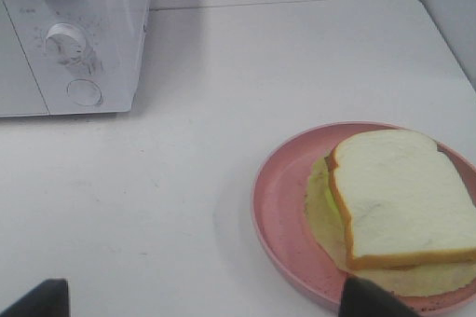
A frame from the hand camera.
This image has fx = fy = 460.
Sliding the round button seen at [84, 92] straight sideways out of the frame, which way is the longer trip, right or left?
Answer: right
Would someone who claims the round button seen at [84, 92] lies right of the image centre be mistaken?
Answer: yes
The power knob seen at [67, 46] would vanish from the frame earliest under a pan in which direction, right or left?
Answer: right
